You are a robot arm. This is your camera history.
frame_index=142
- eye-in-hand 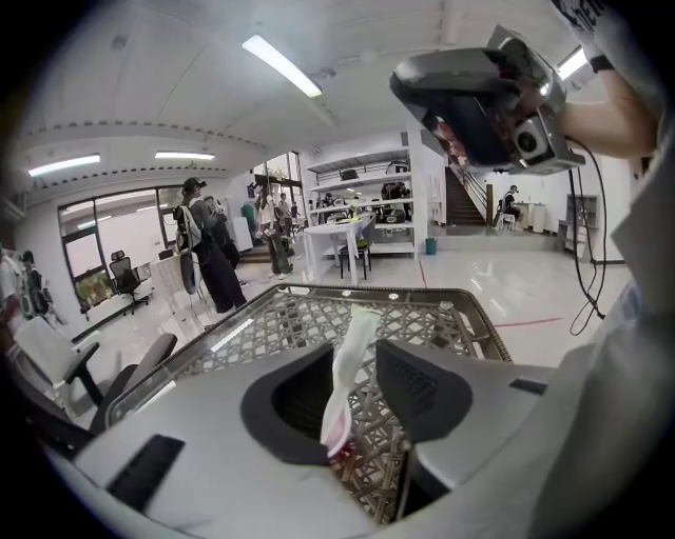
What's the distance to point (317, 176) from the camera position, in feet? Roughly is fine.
Approx. 9ft
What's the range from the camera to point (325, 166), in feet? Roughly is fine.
Approx. 8ft
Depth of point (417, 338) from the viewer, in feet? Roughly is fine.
Approx. 1ft
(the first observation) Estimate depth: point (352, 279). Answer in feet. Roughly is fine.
Approx. 6ft
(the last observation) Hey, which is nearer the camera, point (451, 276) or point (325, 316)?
Point (325, 316)
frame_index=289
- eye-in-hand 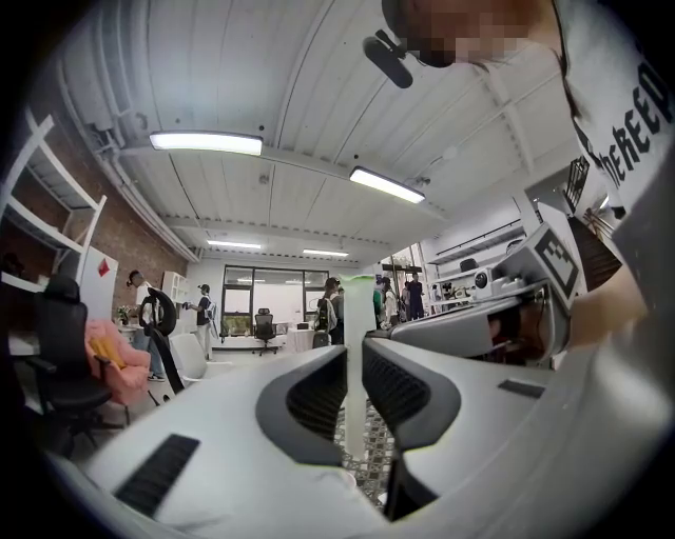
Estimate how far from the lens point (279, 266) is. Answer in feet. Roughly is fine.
Approx. 13ft
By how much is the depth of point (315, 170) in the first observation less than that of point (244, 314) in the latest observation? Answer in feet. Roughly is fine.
2ft
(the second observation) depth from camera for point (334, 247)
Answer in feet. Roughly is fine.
Approx. 12ft
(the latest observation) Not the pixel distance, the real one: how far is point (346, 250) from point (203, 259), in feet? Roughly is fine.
Approx. 12ft
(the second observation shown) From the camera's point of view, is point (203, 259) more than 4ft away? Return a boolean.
True
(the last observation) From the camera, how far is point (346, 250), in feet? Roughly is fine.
Approx. 13ft
